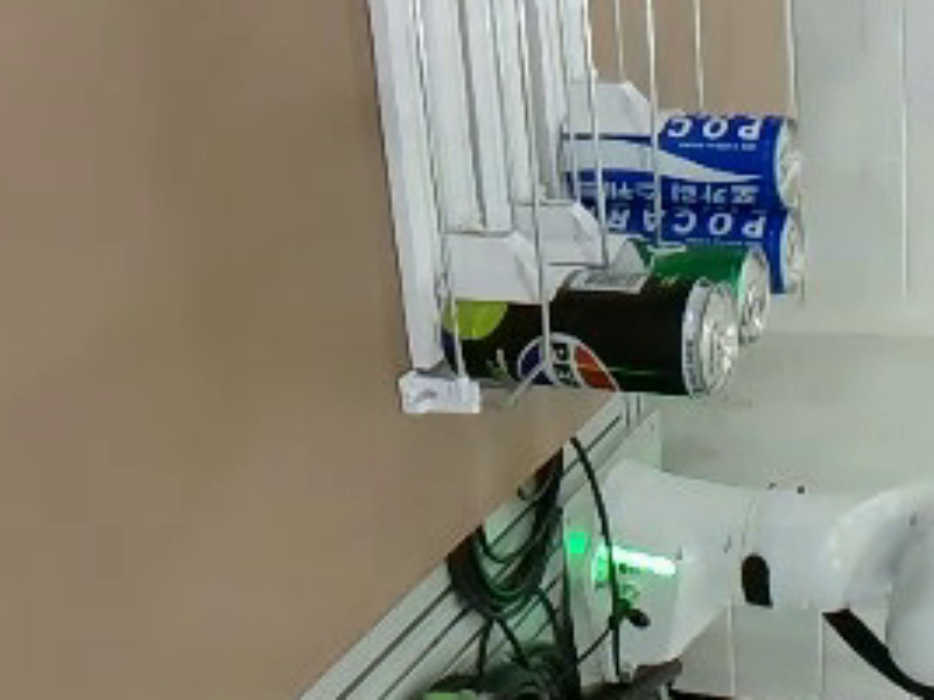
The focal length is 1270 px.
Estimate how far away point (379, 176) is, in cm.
57.0
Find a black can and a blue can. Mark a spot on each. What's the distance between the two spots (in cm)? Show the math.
Black can: pixel (634, 334), depth: about 56.4 cm
Blue can: pixel (718, 159), depth: about 70.1 cm
Difference in the image plane: about 10.5 cm
Depth difference = 70.1 - 56.4 = 13.7 cm
Distance = sqrt(difference in the image plane^2 + depth difference^2) = sqrt(10.5^2 + 13.7^2) = 17.3 cm
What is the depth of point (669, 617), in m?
1.151
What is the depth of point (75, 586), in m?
0.404
